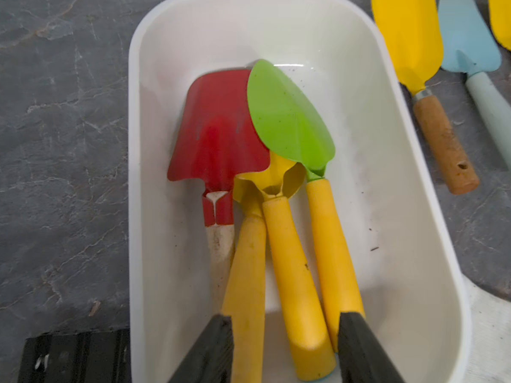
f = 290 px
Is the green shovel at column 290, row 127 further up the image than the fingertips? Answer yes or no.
yes
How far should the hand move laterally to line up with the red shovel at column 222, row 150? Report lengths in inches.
1.5 in to the left
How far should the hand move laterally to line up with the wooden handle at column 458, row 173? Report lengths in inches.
5.3 in to the right
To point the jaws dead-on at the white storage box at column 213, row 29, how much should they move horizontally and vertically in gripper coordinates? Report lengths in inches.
1.9 in to the left; 3.1 in up
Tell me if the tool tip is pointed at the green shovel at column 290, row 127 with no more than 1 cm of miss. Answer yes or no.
no
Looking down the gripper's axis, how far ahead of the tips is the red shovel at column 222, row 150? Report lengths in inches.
~4.4 in
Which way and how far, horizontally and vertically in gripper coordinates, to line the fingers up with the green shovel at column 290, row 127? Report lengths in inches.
0.2 in to the right; 0.9 in up
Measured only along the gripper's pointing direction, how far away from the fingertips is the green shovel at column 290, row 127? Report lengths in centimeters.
~12.8 cm
